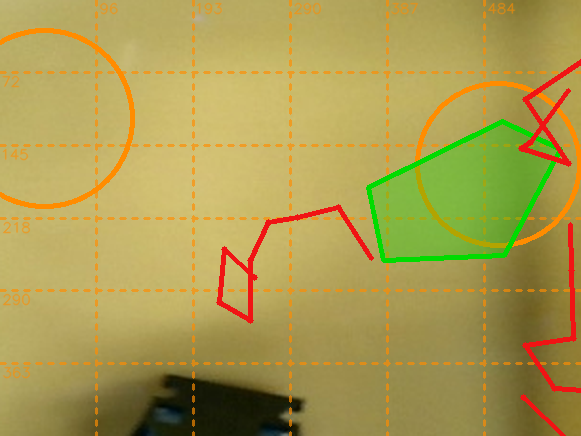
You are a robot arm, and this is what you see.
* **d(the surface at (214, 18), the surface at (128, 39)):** 17 millimetres
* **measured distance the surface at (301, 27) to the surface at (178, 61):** 25 millimetres
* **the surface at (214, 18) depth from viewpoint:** 145 millimetres
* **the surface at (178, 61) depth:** 147 millimetres
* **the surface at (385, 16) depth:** 147 millimetres
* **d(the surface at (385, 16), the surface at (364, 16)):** 4 millimetres
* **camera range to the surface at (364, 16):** 147 millimetres
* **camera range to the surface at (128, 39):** 145 millimetres
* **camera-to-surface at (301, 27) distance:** 147 millimetres
